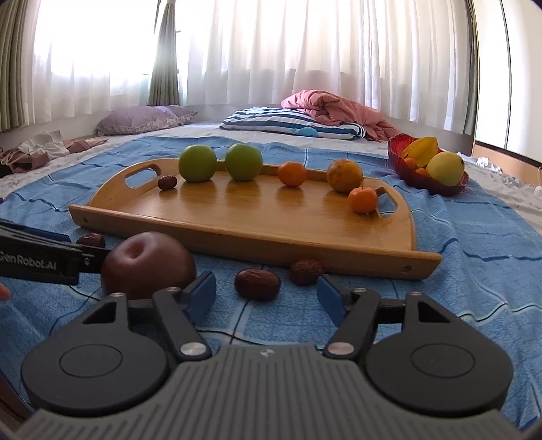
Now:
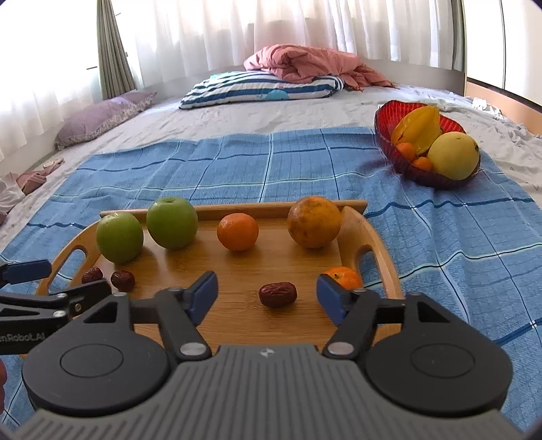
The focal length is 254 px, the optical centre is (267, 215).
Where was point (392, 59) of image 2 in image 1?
[410, 119]
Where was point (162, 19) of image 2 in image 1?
[216, 47]
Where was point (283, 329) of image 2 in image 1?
[324, 216]
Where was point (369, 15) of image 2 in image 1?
[396, 77]
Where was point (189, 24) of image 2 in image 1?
[239, 58]
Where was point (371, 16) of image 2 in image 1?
[398, 78]
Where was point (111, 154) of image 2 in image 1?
[166, 138]
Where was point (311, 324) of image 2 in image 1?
[344, 218]
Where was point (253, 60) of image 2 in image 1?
[292, 99]
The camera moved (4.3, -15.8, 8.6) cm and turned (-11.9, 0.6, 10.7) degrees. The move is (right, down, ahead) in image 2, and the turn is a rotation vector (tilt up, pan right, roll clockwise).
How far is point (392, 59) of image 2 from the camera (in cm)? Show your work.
Match in image 1: (410, 119)
Lens distortion: too large to triangulate
Depth by eye ≈ 118.9 cm
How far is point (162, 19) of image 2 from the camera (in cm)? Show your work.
Match in image 1: (216, 47)
Lens distortion: too large to triangulate
Depth by eye ≈ 115.3 cm
